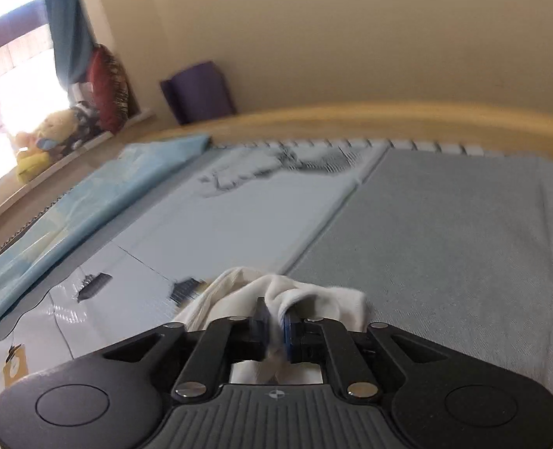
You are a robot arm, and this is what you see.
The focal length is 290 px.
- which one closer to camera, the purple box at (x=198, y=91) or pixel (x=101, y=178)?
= pixel (x=101, y=178)
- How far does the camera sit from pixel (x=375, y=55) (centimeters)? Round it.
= 68
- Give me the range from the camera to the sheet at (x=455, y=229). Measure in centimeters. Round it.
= 20
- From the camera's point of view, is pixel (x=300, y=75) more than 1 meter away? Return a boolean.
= false
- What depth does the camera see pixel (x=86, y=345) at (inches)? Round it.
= 9
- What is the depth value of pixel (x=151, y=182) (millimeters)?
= 556
